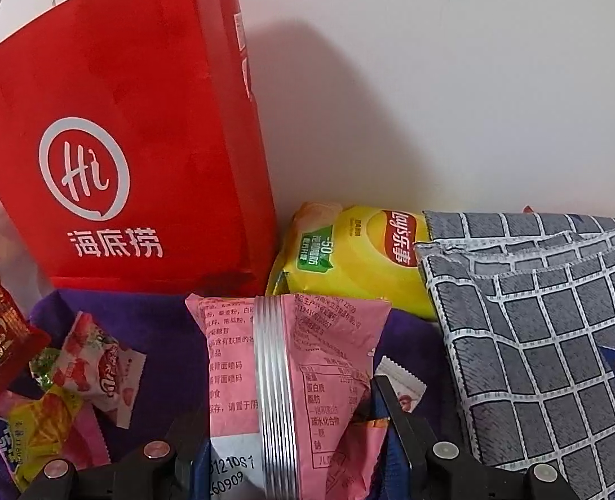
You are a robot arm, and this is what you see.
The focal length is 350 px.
Input: I'd like the distance from the camera to the spot at pixel [44, 454].
A. 0.141 m
B. 0.065 m
Output: A.
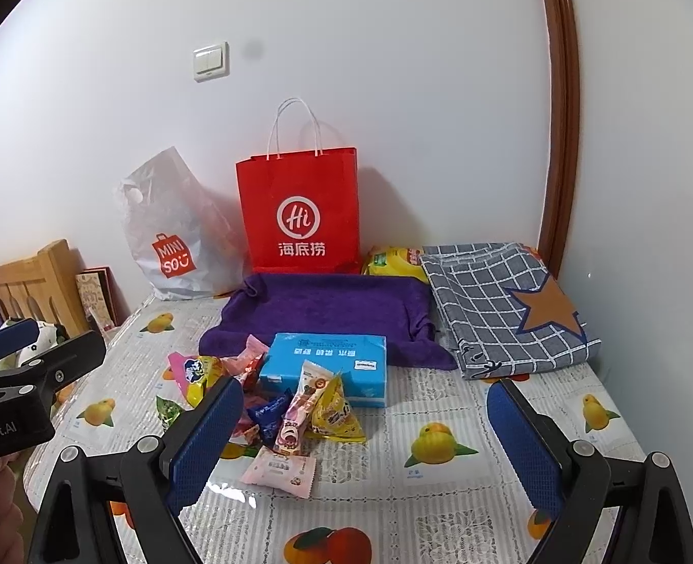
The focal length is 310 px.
Input: I'd like the distance from the camera to the spot at pixel [171, 328].
A. 0.542 m
B. 0.246 m
C. 2.618 m
D. 1.191 m
Output: A.
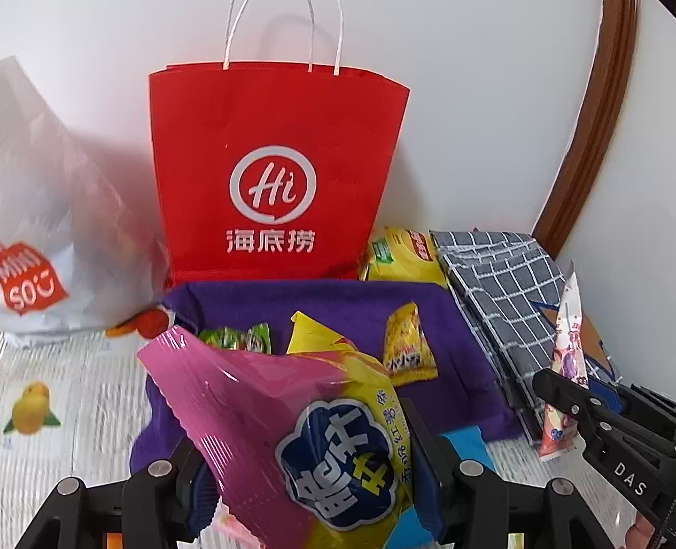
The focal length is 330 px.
Input: I'd like the distance from the camera to the spot at pixel [402, 321].
A. 0.173 m
B. 0.345 m
Output: B.
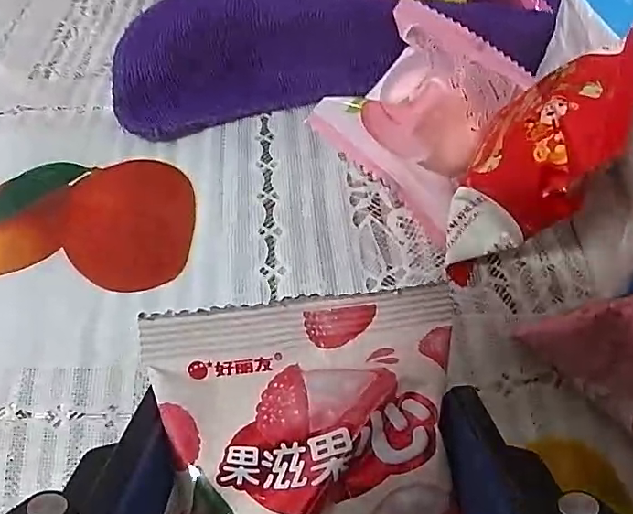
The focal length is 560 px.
Input: I'd like the distance from the camera to the spot at pixel [285, 37].
A. 0.173 m
B. 0.353 m
C. 0.721 m
Output: A.
